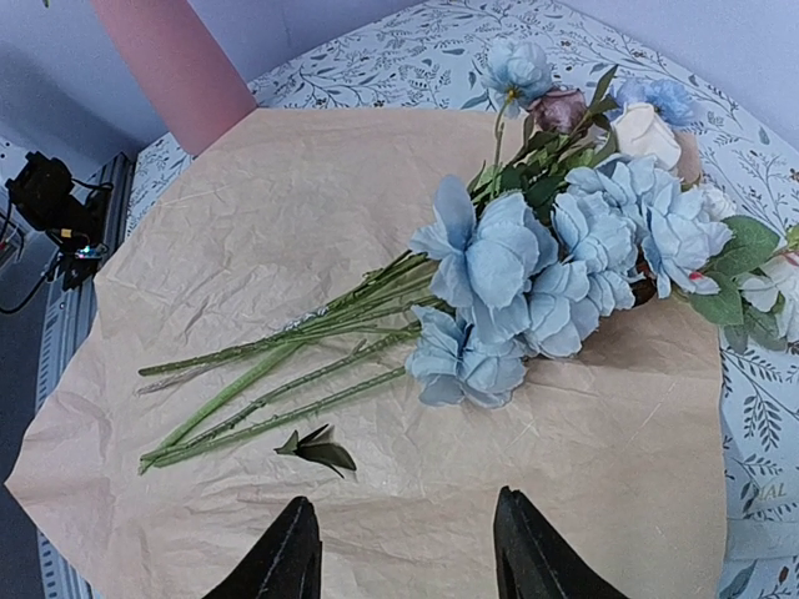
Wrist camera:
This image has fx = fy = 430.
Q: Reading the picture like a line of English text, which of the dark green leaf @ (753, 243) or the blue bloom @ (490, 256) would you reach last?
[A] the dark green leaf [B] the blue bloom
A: [A]
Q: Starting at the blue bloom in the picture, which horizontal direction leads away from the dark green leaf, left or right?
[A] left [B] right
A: [A]
